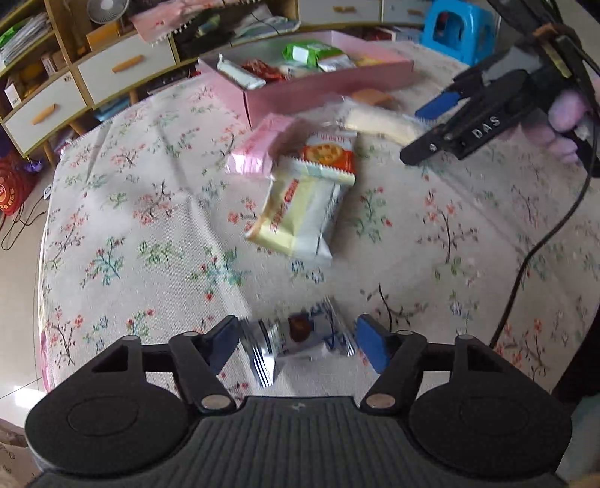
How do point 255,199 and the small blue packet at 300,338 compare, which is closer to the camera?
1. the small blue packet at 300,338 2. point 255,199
1
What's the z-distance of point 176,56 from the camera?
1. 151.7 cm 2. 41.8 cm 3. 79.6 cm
3
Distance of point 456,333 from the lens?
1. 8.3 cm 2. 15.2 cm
2
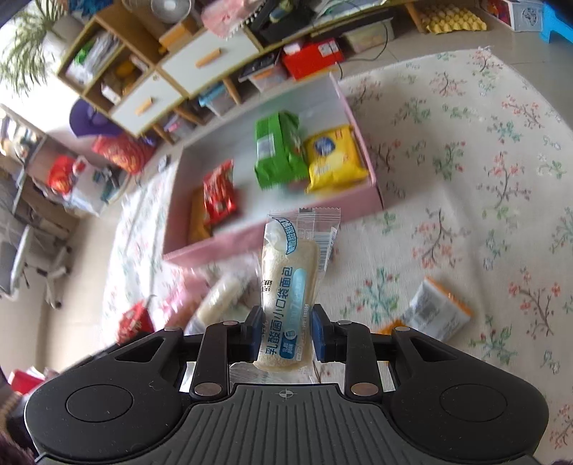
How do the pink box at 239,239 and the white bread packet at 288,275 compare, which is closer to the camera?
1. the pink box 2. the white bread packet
2
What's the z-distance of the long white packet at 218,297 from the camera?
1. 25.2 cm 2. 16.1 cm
1
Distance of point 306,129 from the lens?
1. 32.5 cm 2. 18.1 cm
1
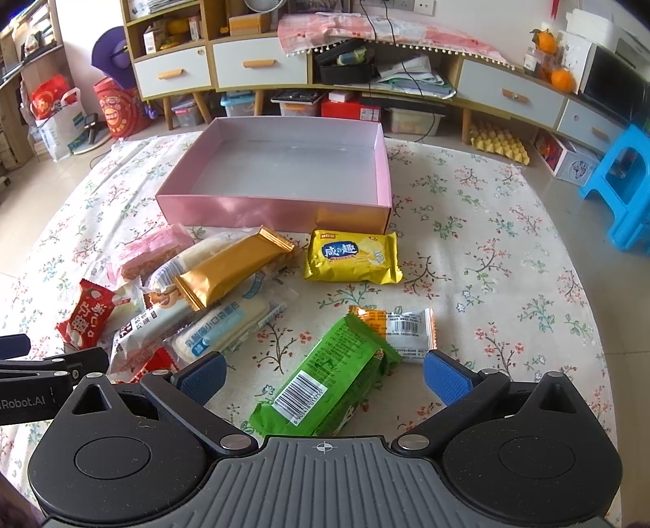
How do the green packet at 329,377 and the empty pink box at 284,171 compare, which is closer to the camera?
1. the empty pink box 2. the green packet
2
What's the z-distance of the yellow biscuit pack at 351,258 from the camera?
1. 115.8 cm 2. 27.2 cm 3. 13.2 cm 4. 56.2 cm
2
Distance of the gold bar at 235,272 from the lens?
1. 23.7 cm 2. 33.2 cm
1
